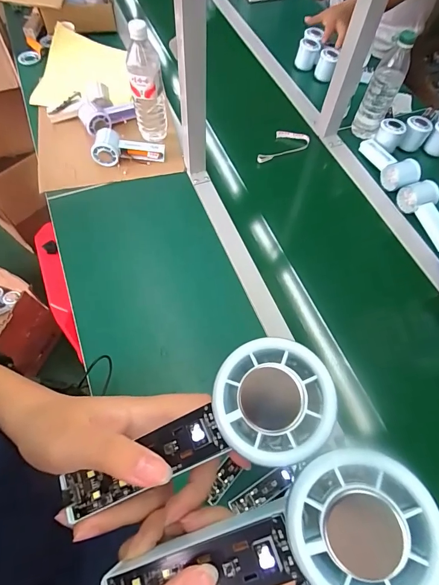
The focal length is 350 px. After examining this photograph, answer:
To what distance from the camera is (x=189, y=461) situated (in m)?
0.18

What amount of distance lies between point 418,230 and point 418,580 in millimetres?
715

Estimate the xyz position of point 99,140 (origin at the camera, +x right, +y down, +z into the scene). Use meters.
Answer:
(-0.248, -0.314, 0.714)

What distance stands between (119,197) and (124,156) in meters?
0.09

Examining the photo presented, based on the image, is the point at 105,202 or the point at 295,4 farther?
the point at 295,4

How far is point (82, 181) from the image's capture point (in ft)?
2.38

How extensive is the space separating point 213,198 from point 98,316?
0.34 meters

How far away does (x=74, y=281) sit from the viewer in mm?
698

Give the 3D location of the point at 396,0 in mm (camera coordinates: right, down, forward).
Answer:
(549, -906, 1075)

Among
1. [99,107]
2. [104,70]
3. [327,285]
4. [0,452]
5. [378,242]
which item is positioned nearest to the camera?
[0,452]

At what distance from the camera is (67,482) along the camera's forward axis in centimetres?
19.0

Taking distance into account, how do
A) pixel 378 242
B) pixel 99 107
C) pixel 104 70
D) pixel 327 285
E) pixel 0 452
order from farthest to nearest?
pixel 327 285 > pixel 378 242 > pixel 104 70 > pixel 99 107 > pixel 0 452

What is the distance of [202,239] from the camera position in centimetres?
74.5

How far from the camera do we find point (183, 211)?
0.74 m

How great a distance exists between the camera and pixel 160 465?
170 mm

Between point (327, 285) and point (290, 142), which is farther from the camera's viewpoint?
point (327, 285)

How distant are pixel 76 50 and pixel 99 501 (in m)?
1.09

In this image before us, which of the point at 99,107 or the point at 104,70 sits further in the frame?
the point at 104,70

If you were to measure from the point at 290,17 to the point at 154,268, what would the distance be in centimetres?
108.3

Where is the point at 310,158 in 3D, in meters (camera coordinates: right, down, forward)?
(0.226, -0.331, 0.859)

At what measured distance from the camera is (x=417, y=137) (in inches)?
31.15

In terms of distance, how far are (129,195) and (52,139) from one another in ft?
0.78

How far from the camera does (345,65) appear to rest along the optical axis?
73.0 centimetres
